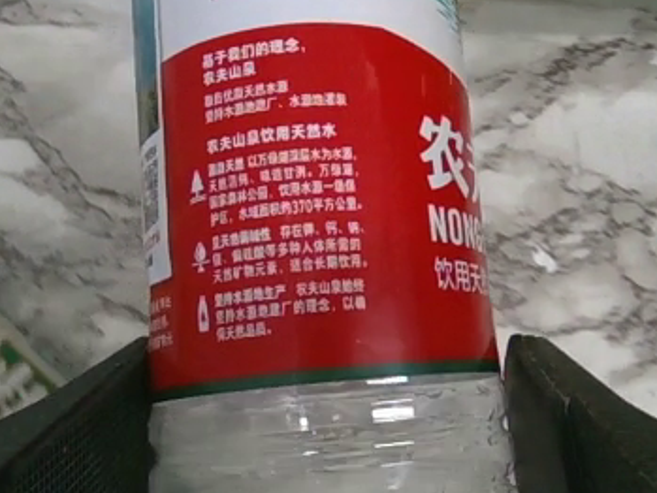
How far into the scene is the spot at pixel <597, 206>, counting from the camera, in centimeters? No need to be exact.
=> Approx. 27 centimeters.
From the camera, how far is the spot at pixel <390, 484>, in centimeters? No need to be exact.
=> Approx. 11 centimeters.
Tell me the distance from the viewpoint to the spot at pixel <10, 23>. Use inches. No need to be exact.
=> Approx. 9 inches.
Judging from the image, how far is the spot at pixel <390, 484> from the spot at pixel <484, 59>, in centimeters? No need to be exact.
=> Approx. 18 centimeters.
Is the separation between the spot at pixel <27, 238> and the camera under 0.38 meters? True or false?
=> True.
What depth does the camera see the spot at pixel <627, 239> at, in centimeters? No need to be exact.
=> Approx. 27 centimeters.
